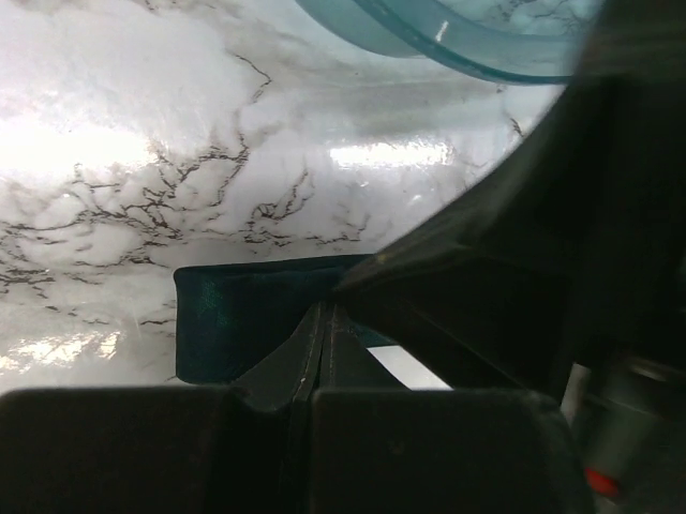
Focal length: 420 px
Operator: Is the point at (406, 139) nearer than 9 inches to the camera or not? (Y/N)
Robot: Y.
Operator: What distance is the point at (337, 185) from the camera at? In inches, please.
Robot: ~6.6 inches.
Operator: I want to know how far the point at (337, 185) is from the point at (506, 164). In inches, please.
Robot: ~3.3 inches.
